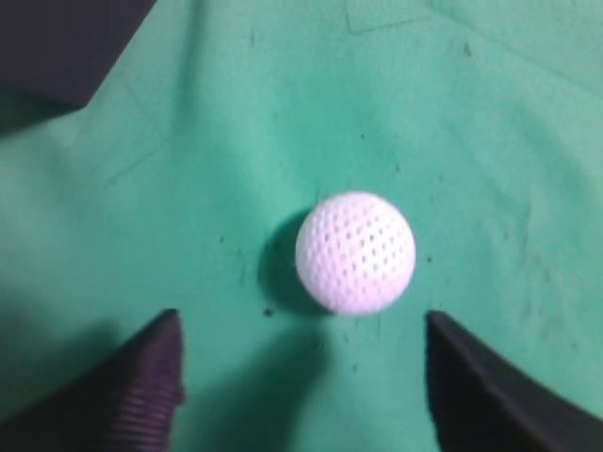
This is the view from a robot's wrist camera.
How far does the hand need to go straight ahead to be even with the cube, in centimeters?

5.4 centimeters along the approach axis.

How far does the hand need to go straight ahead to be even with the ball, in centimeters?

2.5 centimeters along the approach axis.

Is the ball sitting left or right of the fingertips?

Right, I think.

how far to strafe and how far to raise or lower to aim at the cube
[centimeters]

The move is 7.0 centimeters left and 6.0 centimeters up.

